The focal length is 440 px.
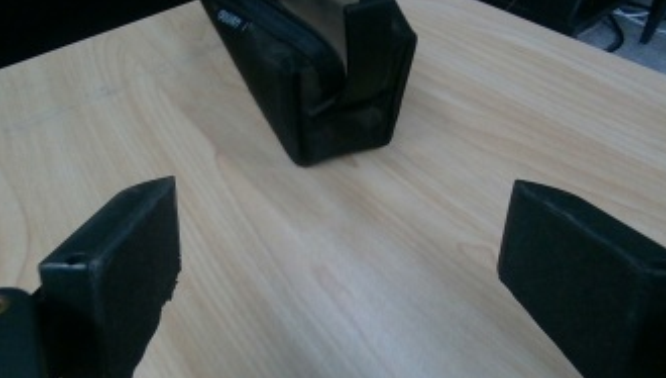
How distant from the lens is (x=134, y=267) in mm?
73

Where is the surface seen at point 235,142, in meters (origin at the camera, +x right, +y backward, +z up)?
(-0.054, -0.239, 0.026)

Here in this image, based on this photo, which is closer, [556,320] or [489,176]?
[556,320]

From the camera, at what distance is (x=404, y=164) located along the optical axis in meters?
0.229

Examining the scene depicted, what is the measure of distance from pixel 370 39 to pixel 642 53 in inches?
60.79

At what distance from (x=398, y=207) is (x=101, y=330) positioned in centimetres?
16.0

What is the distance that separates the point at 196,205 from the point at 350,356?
0.101 metres

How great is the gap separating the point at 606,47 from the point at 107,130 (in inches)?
61.44

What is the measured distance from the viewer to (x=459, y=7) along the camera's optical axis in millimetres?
347

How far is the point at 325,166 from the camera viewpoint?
8.95 inches

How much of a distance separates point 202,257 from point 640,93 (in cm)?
26.3

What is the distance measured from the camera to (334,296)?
17.7 cm

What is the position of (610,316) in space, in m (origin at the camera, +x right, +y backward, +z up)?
(0.044, -0.074, -0.020)

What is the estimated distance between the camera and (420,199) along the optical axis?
0.213 m

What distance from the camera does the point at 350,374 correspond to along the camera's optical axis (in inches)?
6.15

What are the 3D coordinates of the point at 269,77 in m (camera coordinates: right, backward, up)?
(-0.029, -0.197, 0.050)

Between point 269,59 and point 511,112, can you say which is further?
point 511,112

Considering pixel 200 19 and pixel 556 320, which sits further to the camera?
pixel 200 19

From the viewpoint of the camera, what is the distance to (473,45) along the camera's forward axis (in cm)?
30.8

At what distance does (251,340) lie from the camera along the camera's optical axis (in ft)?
0.536

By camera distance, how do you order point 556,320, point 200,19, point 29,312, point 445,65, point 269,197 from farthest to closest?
point 200,19 > point 445,65 > point 269,197 > point 556,320 > point 29,312

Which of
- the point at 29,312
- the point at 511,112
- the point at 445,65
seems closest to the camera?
the point at 29,312

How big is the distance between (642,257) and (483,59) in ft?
0.821
